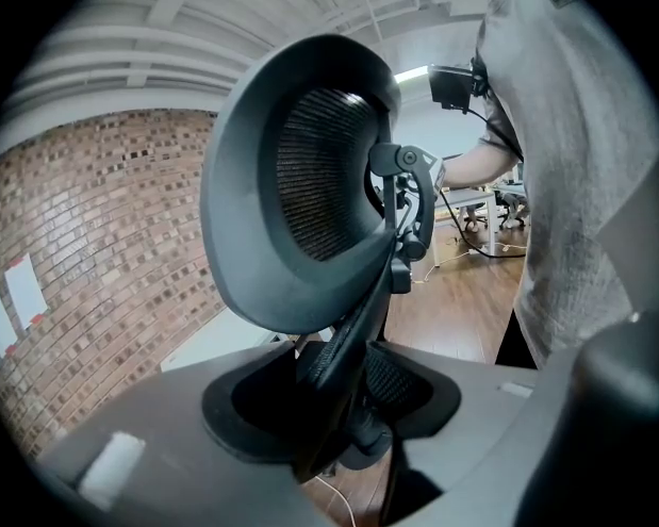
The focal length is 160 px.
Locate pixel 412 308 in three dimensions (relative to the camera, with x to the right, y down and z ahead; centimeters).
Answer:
(75.4, 40.8, 133.3)

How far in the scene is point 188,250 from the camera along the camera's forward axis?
0.809 metres

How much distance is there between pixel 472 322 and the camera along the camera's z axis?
92.6 cm

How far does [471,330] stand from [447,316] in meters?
0.220

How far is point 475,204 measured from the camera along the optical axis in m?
1.908

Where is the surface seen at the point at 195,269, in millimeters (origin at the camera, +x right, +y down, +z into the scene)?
(-834, 40, 832)

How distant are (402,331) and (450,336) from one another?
36.5cm

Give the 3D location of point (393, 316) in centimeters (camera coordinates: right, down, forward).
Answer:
(57.3, 48.0, 134.4)

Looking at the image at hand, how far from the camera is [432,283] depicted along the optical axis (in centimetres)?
150.0

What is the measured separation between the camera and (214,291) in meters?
0.920

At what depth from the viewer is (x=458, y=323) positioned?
0.982 m

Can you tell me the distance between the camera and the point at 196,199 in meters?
0.862

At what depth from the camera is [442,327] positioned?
102.4 cm

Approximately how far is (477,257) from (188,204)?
2799 millimetres

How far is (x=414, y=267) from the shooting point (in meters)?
1.907

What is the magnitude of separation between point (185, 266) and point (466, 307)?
204.7cm
